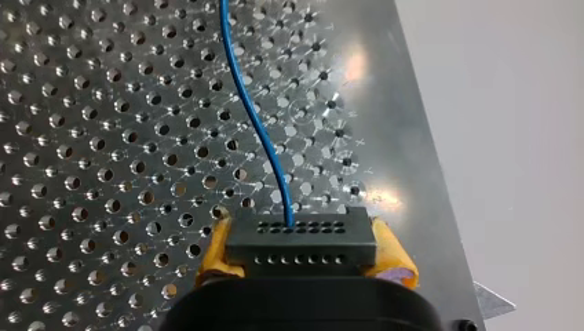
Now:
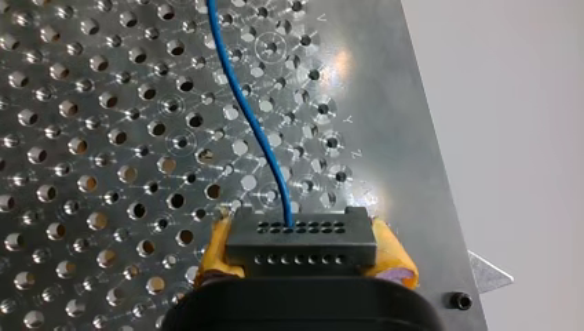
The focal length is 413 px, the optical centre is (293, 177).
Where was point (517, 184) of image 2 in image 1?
[518, 222]
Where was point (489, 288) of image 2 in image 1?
[493, 315]
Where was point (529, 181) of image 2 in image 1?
[529, 220]
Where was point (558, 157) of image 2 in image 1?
[555, 199]
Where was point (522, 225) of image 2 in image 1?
[523, 258]
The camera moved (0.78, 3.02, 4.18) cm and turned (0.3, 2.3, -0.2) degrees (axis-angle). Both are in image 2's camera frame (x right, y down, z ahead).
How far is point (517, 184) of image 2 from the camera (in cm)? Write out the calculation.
Same point in image 1: (518, 222)
Lens distortion: small
Without the rotation = (518, 222) rotated by (-0.3, -2.3, 0.2) degrees = (497, 224)
Shift in y = 224 − 184 = 40 px
Pixels from centre = 224 − 177 = 47 px
Depth = (focal length × move down − pixels from centre × move ahead) / shift = (413 × 3.02 − 47 × 4.18) / 40 = (1247.26 − 196.46) / 40 = 1050.8 / 40 = 26.3 cm
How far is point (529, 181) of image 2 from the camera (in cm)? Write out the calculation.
Same point in image 1: (529, 220)
Lens distortion: small
Without the rotation = (529, 220) rotated by (-0.3, -2.3, 0.2) degrees = (507, 222)
Shift in y = 222 − 181 = 41 px
Pixels from centre = 222 − 177 = 45 px
Depth = (focal length × move down − pixels from centre × move ahead) / shift = (413 × 3.02 − 45 × 4.18) / 41 = (1247.26 − 188.1) / 41 = 1059.16 / 41 = 25.8 cm
